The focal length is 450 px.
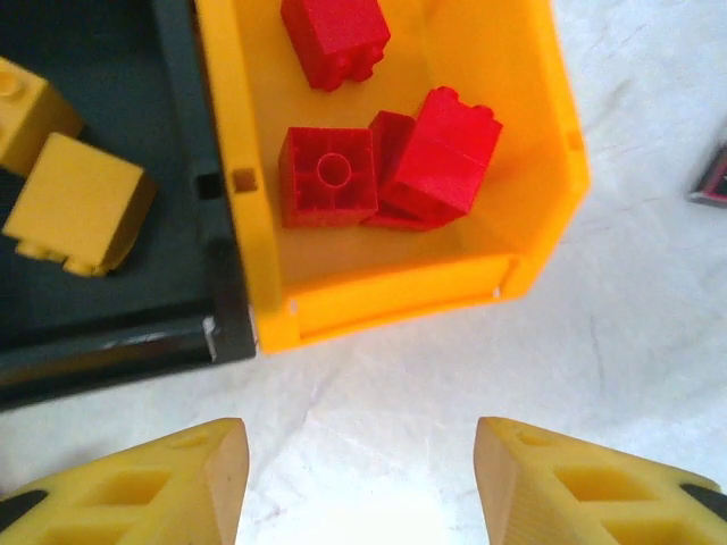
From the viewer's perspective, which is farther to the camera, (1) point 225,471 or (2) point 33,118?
(2) point 33,118

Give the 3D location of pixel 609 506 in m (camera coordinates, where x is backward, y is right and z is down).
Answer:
(-0.058, 0.033, 0.031)

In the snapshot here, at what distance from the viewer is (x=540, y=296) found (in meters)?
0.237

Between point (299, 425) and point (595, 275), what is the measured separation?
0.178 metres

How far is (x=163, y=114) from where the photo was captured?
19.2 centimetres

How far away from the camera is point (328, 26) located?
0.178 meters

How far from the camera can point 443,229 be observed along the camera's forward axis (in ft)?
0.729

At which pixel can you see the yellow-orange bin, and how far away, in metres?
[375, 298], 0.173 metres

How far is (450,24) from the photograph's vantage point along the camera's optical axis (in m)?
0.203

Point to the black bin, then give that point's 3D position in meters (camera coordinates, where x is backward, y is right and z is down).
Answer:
(125, 329), at (-0.149, -0.078, 0.019)

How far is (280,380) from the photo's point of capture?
203 millimetres

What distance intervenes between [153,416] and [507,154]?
185mm

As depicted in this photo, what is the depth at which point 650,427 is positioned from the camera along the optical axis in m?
0.251

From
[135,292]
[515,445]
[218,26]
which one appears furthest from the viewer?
[135,292]

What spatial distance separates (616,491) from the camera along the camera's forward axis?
69 millimetres

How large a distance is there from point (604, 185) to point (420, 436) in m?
0.172

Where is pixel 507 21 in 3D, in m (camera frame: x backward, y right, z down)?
(-0.167, 0.057, -0.096)

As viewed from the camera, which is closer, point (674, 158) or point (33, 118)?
point (33, 118)

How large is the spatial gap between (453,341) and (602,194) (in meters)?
0.122
